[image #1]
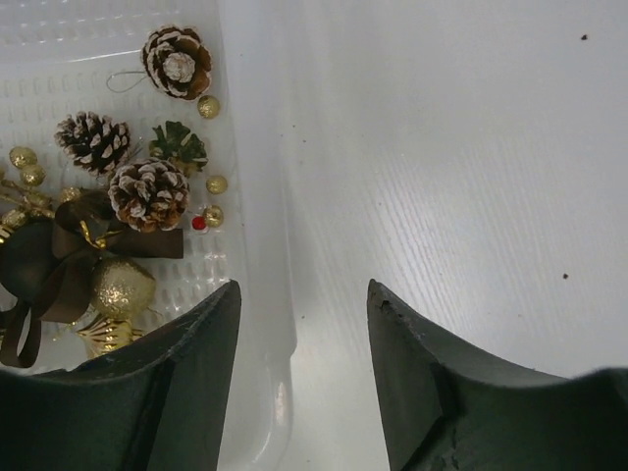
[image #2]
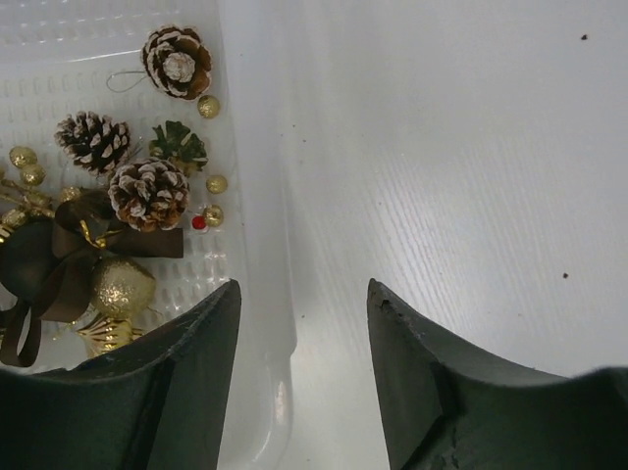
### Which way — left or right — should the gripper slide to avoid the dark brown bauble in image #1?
right

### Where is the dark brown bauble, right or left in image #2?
left

